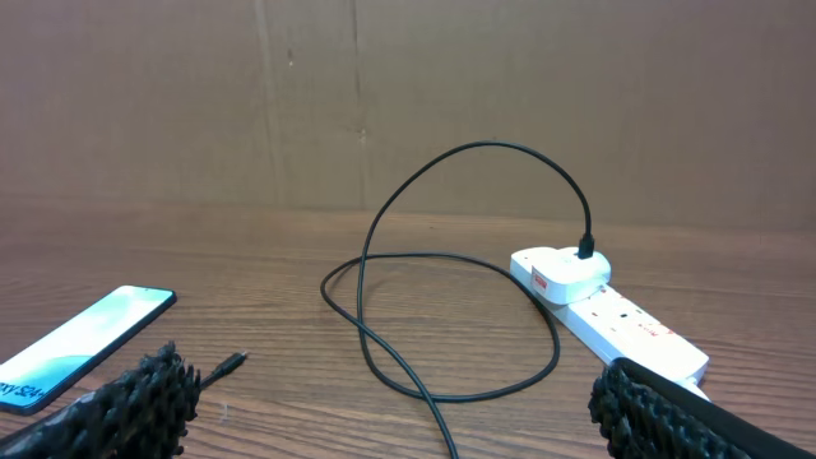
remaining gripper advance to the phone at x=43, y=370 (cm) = 19
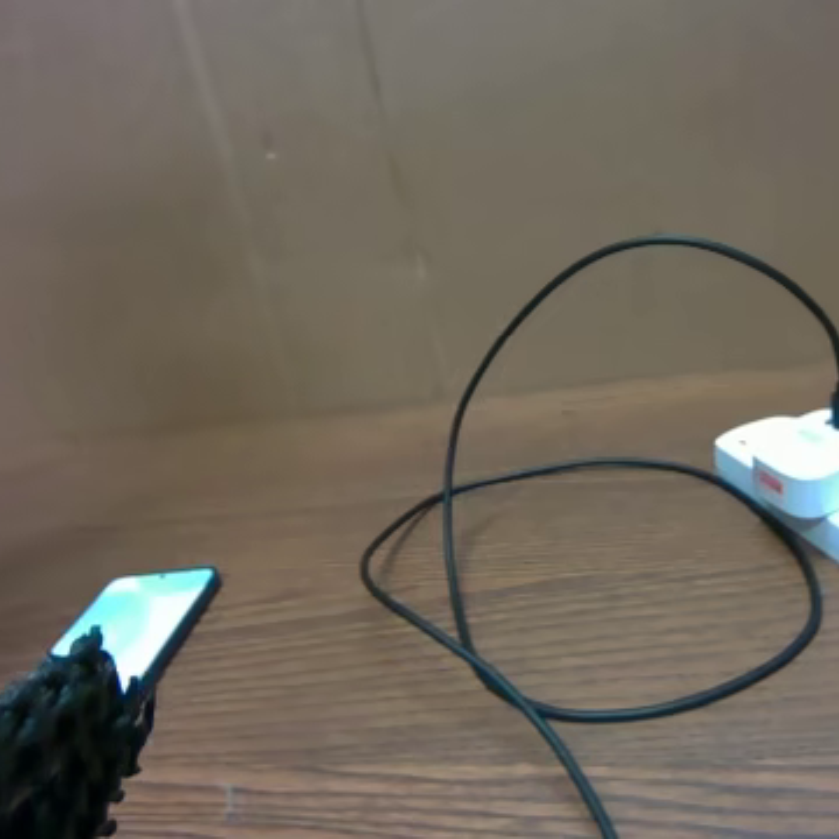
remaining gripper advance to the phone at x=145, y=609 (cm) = 28
